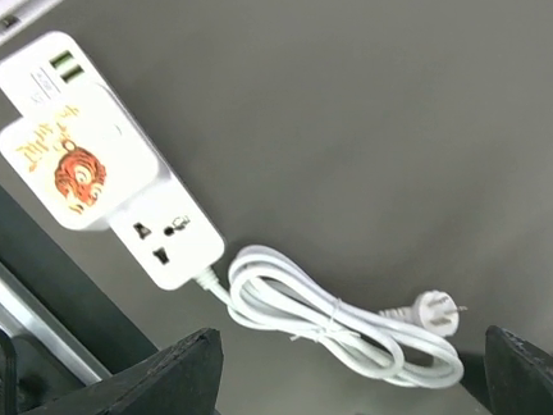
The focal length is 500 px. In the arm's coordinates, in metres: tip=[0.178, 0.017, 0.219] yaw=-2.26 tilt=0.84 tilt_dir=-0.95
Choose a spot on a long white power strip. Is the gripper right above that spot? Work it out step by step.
Long white power strip: at (76, 145)
Going straight down, the gripper lands at: (278, 285)
Gap right in the image ≈ -0.103 m
Gap up in the image ≈ 0.076 m
Image right, in the arm's axes = (cos(yaw), sin(yaw)) = (cos(-2.26), sin(-2.26)) = (-0.636, -0.772)
Image up, in the arm's axes = (-sin(yaw), cos(yaw)) = (0.772, -0.636)
Move = gap right · image right + gap up · image up = -0.103 · (-0.636, -0.772) + 0.076 · (0.772, -0.636) = (0.124, 0.031) m
Goal = tip + move = (0.178, 0.017) + (0.124, 0.031) = (0.302, 0.048) m
Length of the move = √(0.124² + 0.031²) = 0.128 m
Lined up (within 0.02 m)? 0.128 ≥ 0.02, so no
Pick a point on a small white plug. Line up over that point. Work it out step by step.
Small white plug: at (434, 311)
Going straight down, the gripper lands at: (278, 285)
Gap right in the image ≈ 0.110 m
Gap up in the image ≈ -0.022 m
Image right, in the arm's axes = (cos(yaw), sin(yaw)) = (cos(-2.26), sin(-2.26)) = (-0.636, -0.772)
Image up, in the arm's axes = (-sin(yaw), cos(yaw)) = (0.772, -0.636)
Move = gap right · image right + gap up · image up = 0.110 · (-0.636, -0.772) + (-0.022) · (0.772, -0.636) = (-0.087, -0.071) m
Goal = tip + move = (0.178, 0.017) + (-0.087, -0.071) = (0.091, -0.054) m
Length of the move = √((-0.087)² + (-0.071)²) = 0.112 m
Lined up before moving (within 0.02 m)? 0.112 ≥ 0.02, so no
